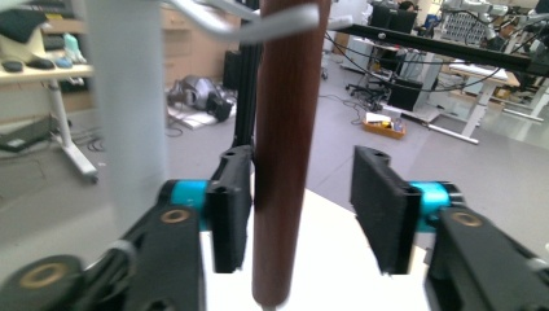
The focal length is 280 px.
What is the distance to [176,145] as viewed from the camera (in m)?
2.022

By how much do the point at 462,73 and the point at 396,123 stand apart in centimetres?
89.1

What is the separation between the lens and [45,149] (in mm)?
1786

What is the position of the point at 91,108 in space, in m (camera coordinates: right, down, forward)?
(-1.541, -0.397, 2.344)

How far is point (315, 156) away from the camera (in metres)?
2.226

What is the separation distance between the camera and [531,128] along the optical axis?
12.101 feet

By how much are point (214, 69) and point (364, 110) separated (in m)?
1.820

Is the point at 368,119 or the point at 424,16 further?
the point at 424,16

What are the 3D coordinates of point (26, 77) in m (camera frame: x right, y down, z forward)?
(-0.993, -0.314, 1.116)

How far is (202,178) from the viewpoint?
1753 mm

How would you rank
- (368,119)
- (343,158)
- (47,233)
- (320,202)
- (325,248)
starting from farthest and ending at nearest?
1. (368,119)
2. (343,158)
3. (47,233)
4. (320,202)
5. (325,248)

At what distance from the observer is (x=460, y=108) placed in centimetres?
380.7

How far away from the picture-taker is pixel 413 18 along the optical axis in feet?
10.931

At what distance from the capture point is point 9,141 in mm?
1744

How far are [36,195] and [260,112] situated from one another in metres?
1.842

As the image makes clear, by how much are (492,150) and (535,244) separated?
1.454m

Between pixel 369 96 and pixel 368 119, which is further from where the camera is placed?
pixel 369 96

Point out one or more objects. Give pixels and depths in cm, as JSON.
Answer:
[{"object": "brown handle", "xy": [285, 161], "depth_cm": 9.0}]
